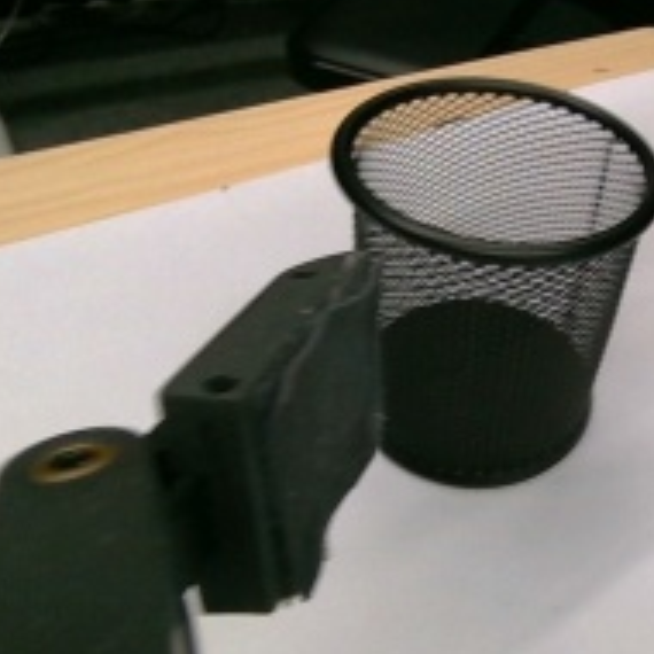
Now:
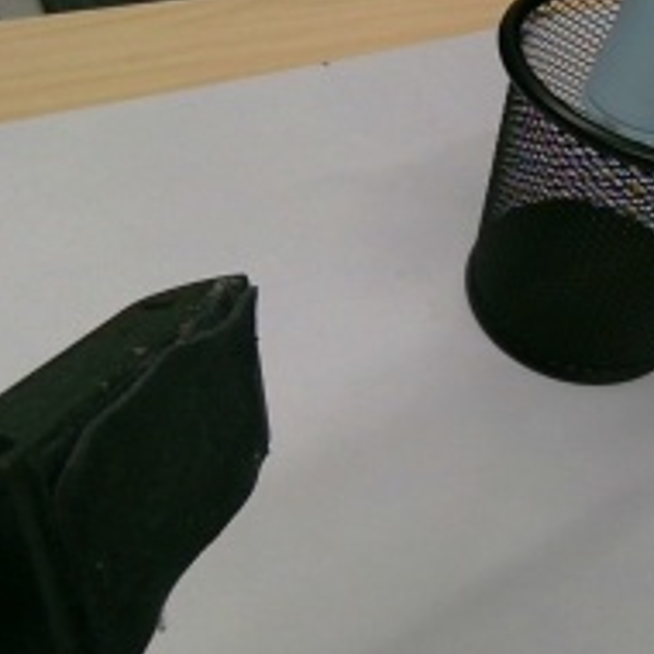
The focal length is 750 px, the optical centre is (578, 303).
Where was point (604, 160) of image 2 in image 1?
[457, 264]
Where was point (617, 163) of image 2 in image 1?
[471, 264]
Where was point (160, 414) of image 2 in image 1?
on the gripper
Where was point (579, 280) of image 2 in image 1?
[463, 380]
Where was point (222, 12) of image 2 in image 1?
[143, 151]
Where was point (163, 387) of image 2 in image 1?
on the gripper
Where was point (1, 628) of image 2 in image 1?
on the gripper
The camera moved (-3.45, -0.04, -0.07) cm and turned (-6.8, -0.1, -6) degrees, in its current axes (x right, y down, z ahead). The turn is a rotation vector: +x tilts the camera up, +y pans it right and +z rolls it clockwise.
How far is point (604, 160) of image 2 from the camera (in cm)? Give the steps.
In image 1: (457, 264)
Lens distortion: small
With the camera's turn undone = (457, 264) rotated by (6.8, 0.1, 6) degrees = (466, 161)
Disparity in x = 466 − 604 = -138 px
Pixels from centre = 466 − 578 = -112 px
Depth = (focal length × move right − pixels from centre × move ahead) / disparity = (750 × (-3.45) − (-112) × (-0.07)) / (-138) = (-2587.5 − 7.84) / (-138) = -2595.34 / (-138) = 18.8 cm
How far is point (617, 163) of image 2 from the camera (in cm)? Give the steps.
In image 1: (471, 264)
Lens distortion: small
With the camera's turn undone = (471, 264) rotated by (6.8, 0.1, 6) degrees = (480, 163)
Disparity in x = 480 − 617 = -137 px
Pixels from centre = 480 − 578 = -98 px
Depth = (focal length × move right − pixels from centre × move ahead) / disparity = (750 × (-3.45) − (-98) × (-0.07)) / (-137) = (-2587.5 − 6.86) / (-137) = -2594.36 / (-137) = 18.9 cm
